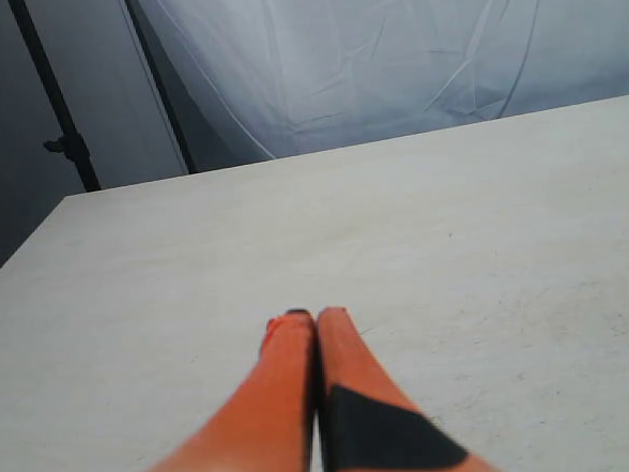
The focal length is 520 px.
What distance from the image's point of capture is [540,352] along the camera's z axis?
367 mm

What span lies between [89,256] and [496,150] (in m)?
0.50

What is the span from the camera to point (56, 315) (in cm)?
51.6

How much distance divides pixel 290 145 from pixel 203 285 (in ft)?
1.25

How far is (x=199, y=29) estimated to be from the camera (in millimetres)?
745

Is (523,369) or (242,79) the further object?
(242,79)

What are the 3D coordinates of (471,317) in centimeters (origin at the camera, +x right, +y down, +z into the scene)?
(11.9, 6.1, 40.6)

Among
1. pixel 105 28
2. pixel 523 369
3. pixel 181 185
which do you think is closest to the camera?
pixel 523 369

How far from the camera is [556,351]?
0.36 metres

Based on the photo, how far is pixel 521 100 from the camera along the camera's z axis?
784 millimetres

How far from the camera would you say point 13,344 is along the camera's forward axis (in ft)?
1.60

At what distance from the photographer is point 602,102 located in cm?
70.4

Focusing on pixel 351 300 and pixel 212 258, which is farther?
pixel 212 258

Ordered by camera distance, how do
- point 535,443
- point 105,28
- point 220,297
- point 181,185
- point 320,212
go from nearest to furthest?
point 535,443 → point 220,297 → point 320,212 → point 181,185 → point 105,28

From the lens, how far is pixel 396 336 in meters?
0.40

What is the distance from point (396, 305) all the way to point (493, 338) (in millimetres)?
80

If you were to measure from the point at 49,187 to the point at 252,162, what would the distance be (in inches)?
20.53

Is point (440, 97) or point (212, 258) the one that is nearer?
point (212, 258)

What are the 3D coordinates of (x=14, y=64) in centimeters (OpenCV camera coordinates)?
(-55.6, -31.7, 96.4)

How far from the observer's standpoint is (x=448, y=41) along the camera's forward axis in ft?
2.43

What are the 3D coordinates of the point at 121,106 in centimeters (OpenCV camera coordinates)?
(-35.1, -23.5, 94.7)

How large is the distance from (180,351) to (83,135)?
2.299 ft

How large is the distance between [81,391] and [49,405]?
0.079 feet
